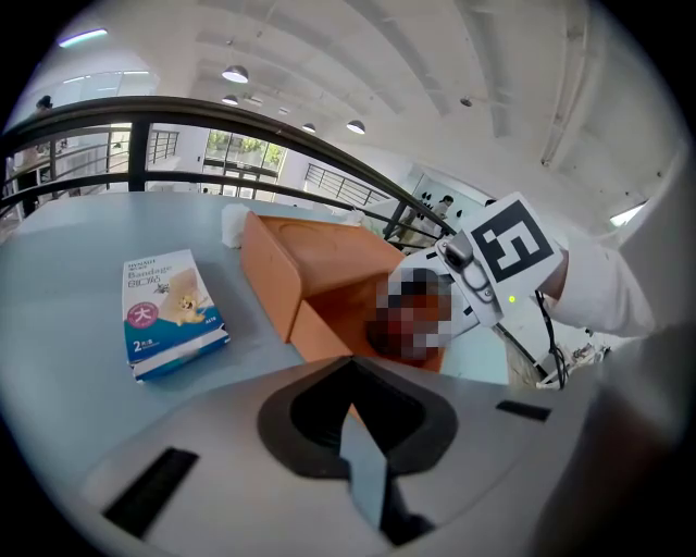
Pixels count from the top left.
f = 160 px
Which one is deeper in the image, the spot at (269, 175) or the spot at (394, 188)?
the spot at (269, 175)
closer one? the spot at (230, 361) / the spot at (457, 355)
the spot at (230, 361)
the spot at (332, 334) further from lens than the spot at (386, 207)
no
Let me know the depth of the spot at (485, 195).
108.1 in
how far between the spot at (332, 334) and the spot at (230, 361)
3.7 in
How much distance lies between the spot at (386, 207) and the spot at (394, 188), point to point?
90.0 in
